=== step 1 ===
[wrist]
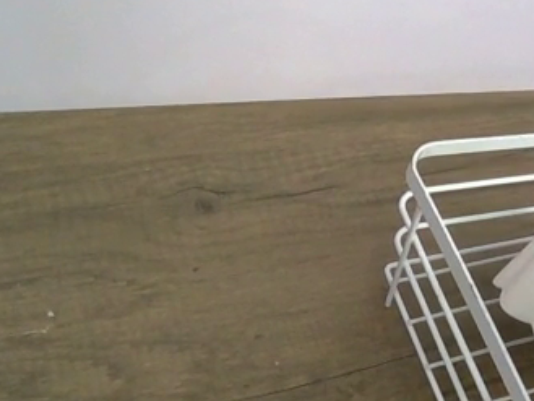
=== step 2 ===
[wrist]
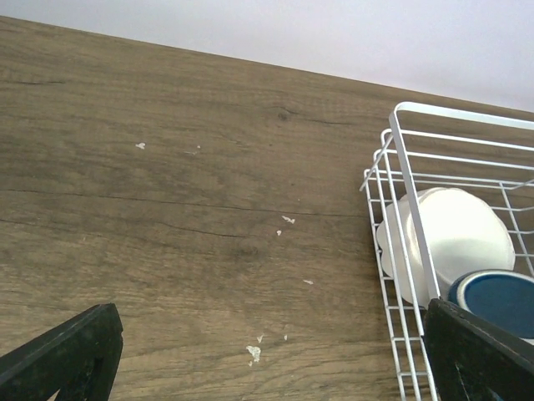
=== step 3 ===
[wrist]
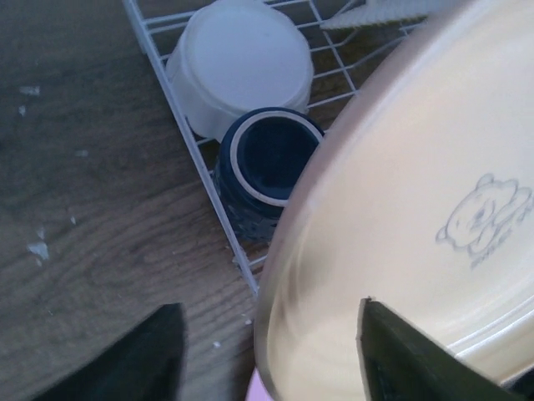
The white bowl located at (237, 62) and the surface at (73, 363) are 27.3 cm apart.
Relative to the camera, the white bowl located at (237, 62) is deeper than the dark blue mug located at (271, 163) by 5.6 cm.
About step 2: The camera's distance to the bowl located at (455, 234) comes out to 32.7 cm.
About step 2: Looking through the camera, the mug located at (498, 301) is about 25.1 cm away.
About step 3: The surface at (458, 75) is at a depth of 9.2 cm.
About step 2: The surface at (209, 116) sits 40.2 cm from the camera.
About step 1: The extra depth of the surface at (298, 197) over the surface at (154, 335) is 7.9 cm.
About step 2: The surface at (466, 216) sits 33.7 cm from the camera.
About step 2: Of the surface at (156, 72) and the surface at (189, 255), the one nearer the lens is the surface at (189, 255).
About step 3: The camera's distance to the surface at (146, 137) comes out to 30.4 cm.
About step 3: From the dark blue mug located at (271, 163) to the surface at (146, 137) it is 14.6 cm.
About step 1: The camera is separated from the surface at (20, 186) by 42.0 cm.
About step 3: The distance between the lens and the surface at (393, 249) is 11.9 cm.
